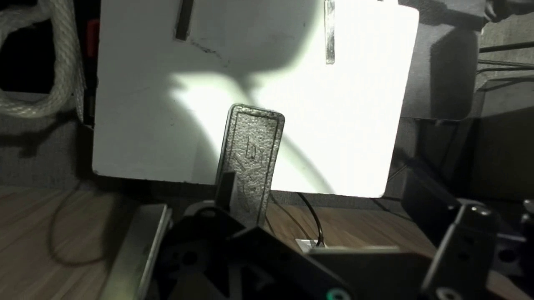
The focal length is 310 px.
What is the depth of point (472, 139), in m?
1.376
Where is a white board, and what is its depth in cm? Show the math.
Pixel: (247, 61)
Edge pixels: (98, 77), (402, 101)
Span in pixels = sqrt((402 - 98)**2 + (101 - 77)**2) = 305 px
Physical span ~ 29.4 cm
Distance = focal length * physical span / span in pixels = 310 * 29.4 / 305 = 29.9 cm
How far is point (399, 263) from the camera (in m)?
0.086
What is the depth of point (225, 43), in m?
0.285
